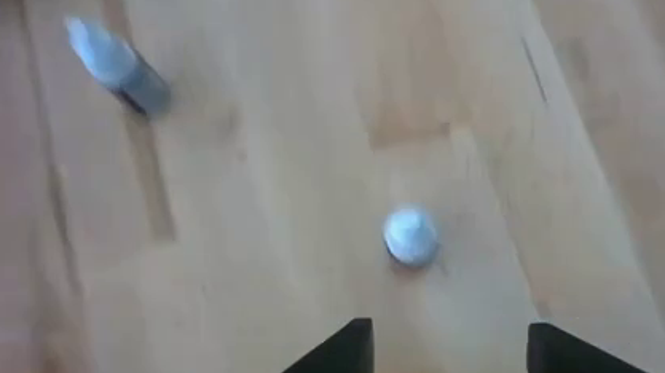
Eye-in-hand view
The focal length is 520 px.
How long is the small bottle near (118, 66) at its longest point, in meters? about 0.049 m
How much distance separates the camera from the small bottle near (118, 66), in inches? about 7.5 in
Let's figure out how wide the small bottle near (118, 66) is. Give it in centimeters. about 1.8 cm
